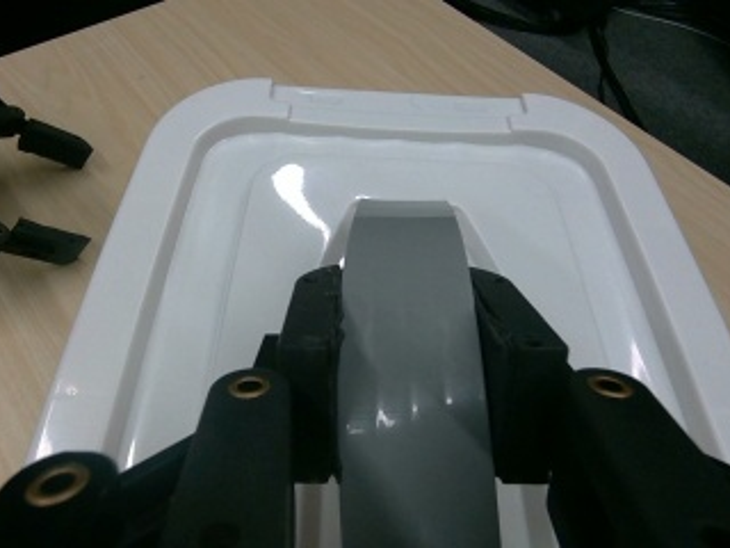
### Report the point-to-point distance between the spot at (628, 423) and the spot at (722, 30). [mm] A rough figure will do.
Approximately 2158 millimeters.

### Let me know the depth of the spot at (71, 76). [mm] A rough figure will do.
Approximately 397 millimeters.

### Check which of the spot at (655, 158) and the spot at (722, 30) is farther from the camera.
The spot at (722, 30).

